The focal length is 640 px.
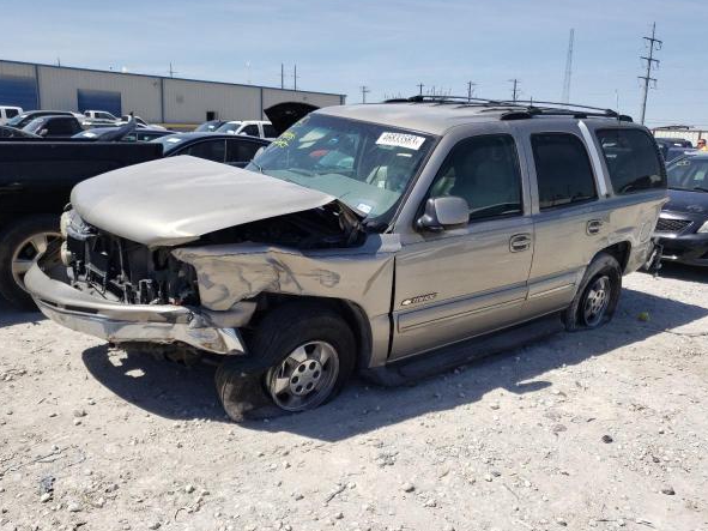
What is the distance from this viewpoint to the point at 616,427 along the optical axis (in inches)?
165

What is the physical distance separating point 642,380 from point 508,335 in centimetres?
108

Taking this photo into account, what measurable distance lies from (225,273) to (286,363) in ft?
2.45

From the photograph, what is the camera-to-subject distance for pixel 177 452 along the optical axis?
139 inches

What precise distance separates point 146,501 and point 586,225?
4024mm

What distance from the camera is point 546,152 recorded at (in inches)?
198

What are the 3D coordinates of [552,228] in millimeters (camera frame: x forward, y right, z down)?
(4996, 1563, -292)

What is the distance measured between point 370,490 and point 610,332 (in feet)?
12.1

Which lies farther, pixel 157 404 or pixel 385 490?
pixel 157 404

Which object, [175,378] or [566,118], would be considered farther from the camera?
[566,118]

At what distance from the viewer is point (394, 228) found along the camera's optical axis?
400cm

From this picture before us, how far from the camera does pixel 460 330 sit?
464cm

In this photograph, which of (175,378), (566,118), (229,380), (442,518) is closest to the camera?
(442,518)

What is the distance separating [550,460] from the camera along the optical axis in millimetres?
3721

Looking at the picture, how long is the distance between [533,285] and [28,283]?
12.1 ft

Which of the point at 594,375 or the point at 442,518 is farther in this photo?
the point at 594,375

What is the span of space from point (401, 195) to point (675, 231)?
5.94 meters

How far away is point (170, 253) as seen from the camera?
3.49m

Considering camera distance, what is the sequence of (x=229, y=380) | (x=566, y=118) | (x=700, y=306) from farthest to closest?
(x=700, y=306)
(x=566, y=118)
(x=229, y=380)

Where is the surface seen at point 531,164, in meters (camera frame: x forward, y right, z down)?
(4.84, 1.35, -0.77)

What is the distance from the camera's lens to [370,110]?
16.2ft

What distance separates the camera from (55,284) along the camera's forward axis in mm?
4094

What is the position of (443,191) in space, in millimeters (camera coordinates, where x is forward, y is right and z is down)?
(4262, 602, -497)
